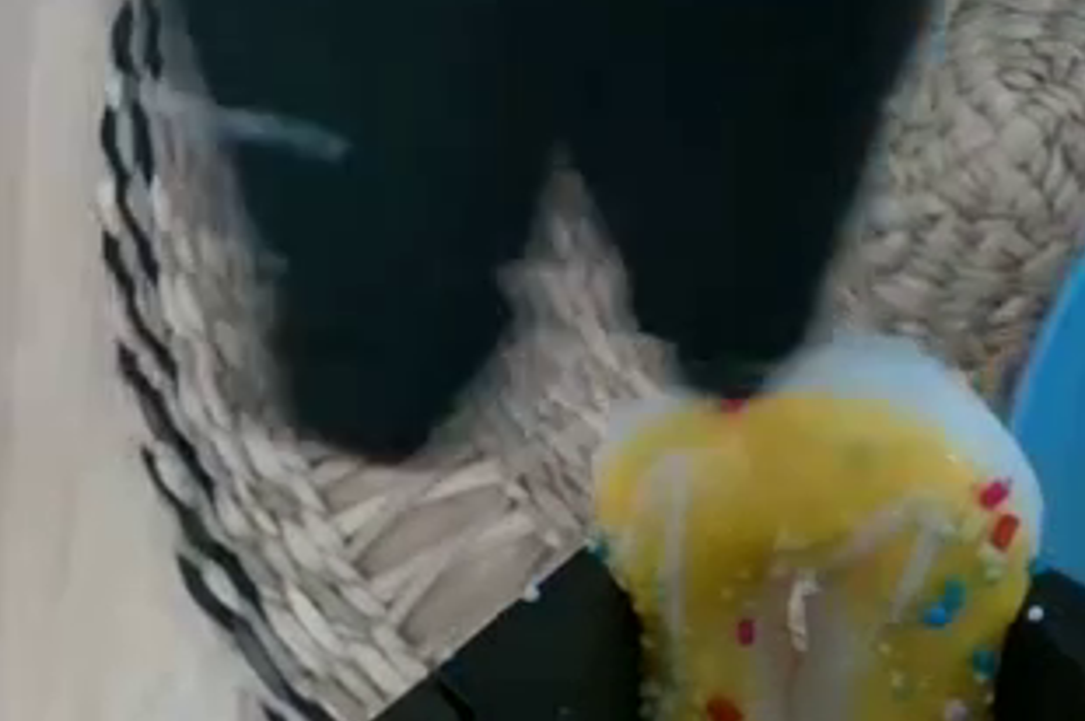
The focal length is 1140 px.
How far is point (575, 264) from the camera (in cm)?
23.5
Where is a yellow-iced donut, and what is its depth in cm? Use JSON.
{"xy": [817, 512], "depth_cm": 8.5}
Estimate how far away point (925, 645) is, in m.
0.086
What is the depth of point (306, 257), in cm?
5.5
